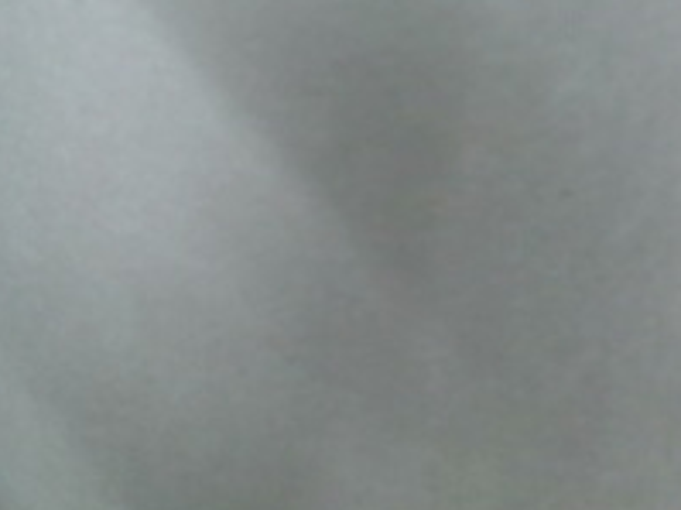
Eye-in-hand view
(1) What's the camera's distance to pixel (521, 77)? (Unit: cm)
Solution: 4.4cm.
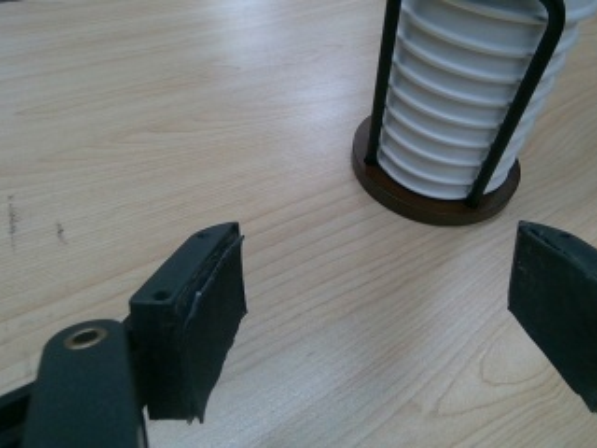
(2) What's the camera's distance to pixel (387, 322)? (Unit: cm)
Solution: 19.1cm.
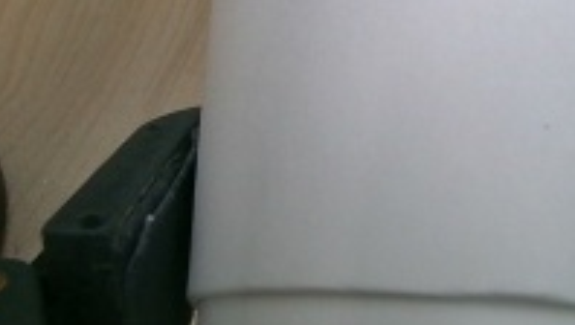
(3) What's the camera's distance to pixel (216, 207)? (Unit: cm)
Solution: 7.5cm.
